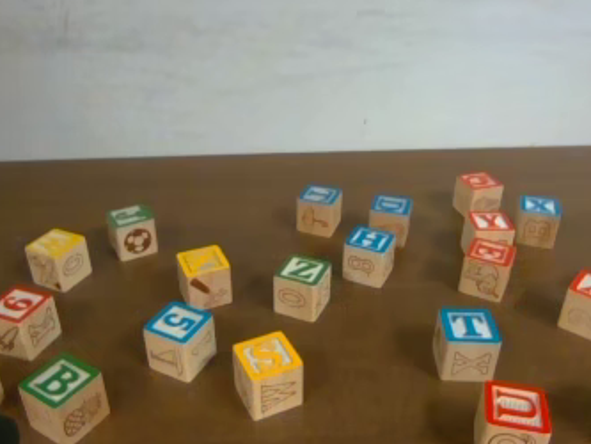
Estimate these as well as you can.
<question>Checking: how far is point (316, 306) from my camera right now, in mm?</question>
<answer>I'd say 380mm.</answer>
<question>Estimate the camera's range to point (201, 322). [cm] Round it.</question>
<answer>Depth: 34cm.</answer>
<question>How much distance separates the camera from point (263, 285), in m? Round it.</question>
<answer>Roughly 0.42m.</answer>
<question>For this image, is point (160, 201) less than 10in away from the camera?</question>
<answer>no</answer>
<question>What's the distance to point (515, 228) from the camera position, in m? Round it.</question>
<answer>I'd estimate 0.47m.</answer>
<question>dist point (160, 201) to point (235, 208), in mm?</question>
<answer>70mm or so.</answer>
